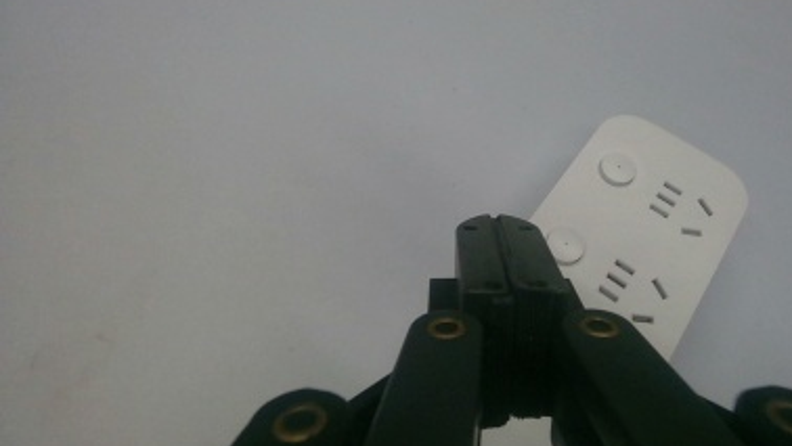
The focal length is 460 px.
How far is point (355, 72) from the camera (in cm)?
23.7
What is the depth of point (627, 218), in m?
0.172
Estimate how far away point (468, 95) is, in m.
0.234
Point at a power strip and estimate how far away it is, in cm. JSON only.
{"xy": [654, 229], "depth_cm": 17.1}
